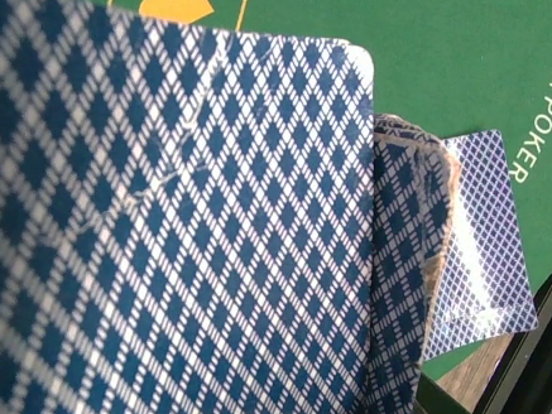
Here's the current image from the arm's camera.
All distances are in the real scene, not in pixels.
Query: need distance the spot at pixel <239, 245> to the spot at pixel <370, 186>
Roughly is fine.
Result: 2 centimetres
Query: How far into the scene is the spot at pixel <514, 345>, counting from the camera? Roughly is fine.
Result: 26 centimetres
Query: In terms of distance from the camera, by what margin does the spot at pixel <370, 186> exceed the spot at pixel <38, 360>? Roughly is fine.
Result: 2 centimetres
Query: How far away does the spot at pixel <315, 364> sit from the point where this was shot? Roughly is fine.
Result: 6 centimetres
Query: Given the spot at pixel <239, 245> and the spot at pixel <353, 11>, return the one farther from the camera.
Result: the spot at pixel <353, 11>
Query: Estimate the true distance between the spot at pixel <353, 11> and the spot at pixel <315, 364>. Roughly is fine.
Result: 20 centimetres
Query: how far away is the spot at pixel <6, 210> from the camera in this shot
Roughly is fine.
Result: 4 centimetres
